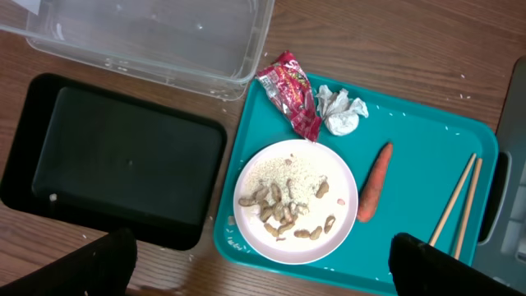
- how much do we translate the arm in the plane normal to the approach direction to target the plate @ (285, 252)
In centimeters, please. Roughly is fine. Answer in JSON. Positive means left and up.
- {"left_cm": -3, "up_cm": -25}
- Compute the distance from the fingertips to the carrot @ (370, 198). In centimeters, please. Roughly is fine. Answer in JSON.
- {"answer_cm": 34}
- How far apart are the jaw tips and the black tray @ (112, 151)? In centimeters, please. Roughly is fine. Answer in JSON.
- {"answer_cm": 37}
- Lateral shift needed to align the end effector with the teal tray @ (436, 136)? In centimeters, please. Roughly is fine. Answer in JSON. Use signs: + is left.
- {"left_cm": -28}
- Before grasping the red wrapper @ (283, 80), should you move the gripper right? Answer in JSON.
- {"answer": true}
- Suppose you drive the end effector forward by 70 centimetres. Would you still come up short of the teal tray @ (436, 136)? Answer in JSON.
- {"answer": false}
